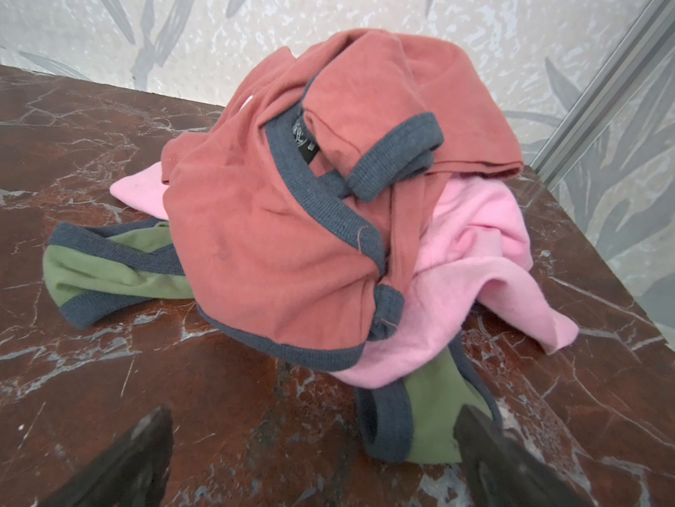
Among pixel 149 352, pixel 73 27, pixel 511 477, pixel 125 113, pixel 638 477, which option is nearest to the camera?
pixel 511 477

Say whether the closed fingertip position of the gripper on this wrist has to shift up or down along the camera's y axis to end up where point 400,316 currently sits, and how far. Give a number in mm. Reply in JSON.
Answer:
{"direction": "up", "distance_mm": 22}

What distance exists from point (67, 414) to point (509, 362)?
26.6 cm

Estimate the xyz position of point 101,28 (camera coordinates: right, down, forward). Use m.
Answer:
(-0.308, -0.273, 0.343)

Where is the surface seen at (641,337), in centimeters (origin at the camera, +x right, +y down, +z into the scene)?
(24.4, 6.3, 25.5)

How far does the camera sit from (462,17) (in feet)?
1.15

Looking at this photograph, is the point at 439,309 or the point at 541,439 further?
the point at 541,439

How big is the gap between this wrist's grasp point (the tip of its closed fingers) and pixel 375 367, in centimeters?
6.5

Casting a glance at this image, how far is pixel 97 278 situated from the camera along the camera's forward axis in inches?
6.05

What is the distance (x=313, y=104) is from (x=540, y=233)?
0.976 ft

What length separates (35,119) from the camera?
0.27 metres

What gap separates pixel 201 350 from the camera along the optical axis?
163 millimetres

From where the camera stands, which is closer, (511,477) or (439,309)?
(511,477)

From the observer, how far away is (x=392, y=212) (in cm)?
15.6

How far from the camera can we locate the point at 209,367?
159 millimetres

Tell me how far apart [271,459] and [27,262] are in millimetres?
200

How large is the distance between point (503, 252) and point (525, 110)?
1.072 ft

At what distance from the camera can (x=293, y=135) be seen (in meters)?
0.16

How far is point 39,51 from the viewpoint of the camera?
35.5 cm

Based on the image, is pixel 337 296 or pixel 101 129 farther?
pixel 101 129

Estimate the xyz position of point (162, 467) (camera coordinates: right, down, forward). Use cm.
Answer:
(-5.4, 6.1, 8.2)

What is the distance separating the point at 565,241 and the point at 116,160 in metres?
0.47

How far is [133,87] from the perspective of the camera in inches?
15.22

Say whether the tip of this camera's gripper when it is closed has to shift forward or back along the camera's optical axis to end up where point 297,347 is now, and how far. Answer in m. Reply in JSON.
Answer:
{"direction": "forward", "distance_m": 0.039}

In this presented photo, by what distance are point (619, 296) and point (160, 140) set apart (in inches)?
18.61

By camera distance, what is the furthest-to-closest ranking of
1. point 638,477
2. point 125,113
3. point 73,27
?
1. point 73,27
2. point 125,113
3. point 638,477

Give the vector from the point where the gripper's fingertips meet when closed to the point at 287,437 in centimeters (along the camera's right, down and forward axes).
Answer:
(-1.7, 3.9, 5.3)
